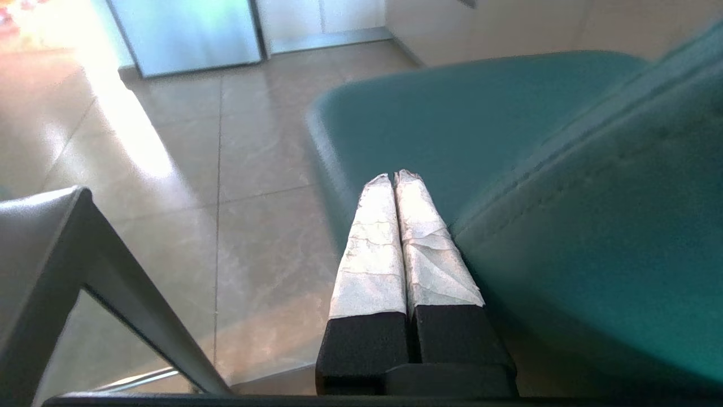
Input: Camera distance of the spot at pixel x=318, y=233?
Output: Around 100.3 centimetres.
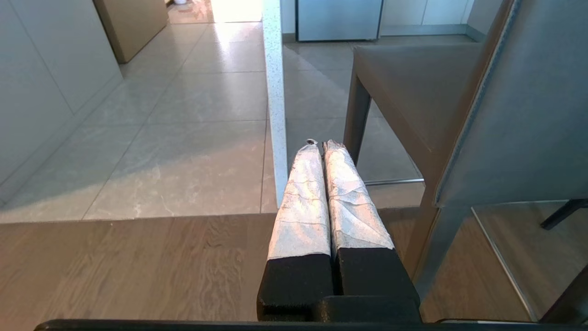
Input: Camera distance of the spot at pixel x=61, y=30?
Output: Around 131.0 centimetres.
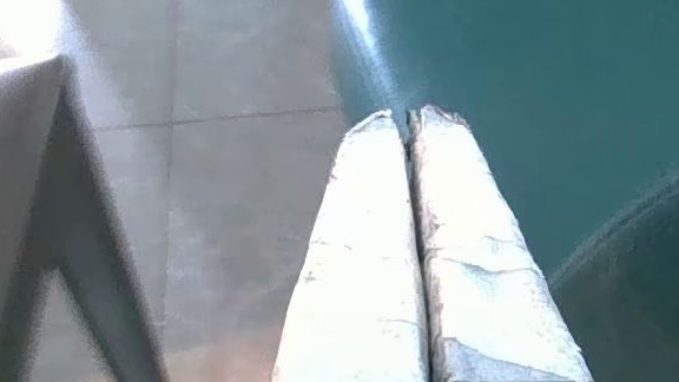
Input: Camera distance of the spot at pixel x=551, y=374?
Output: Around 8.2 centimetres.
